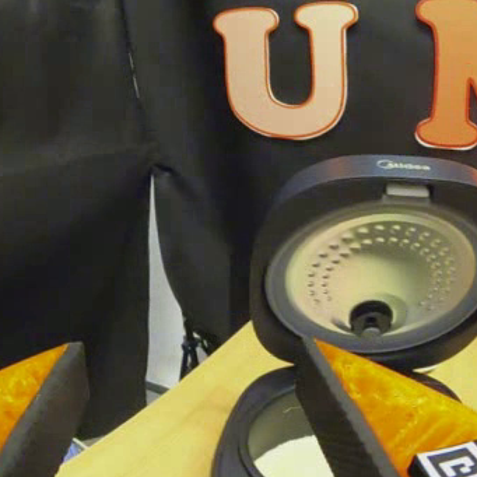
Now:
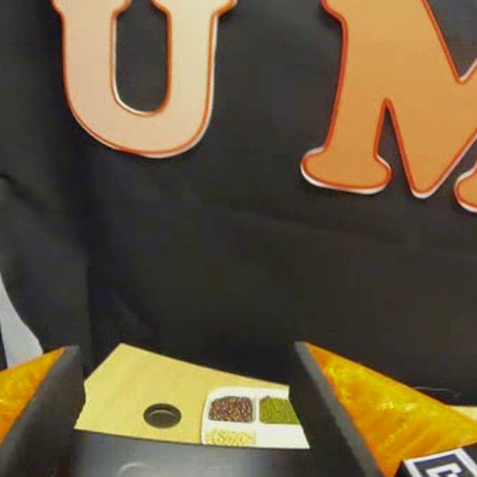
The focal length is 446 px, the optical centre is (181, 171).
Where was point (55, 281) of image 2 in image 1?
[202, 259]
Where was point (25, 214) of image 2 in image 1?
[183, 202]
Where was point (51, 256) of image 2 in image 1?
[206, 239]
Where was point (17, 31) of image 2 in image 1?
[178, 53]
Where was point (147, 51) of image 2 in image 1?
[294, 58]
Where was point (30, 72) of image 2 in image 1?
[194, 82]
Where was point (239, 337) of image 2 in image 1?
hidden
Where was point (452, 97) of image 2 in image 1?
out of view
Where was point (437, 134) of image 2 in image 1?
out of view
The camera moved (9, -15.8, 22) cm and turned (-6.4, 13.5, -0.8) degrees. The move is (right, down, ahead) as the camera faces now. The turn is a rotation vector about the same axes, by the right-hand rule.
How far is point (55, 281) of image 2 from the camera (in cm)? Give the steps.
In image 1: (202, 259)
Lens distortion: too large to triangulate
Estimated depth ≈ 107.4 cm
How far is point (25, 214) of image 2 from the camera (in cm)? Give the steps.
In image 1: (183, 202)
Lens distortion: too large to triangulate
Estimated depth ≈ 100.8 cm
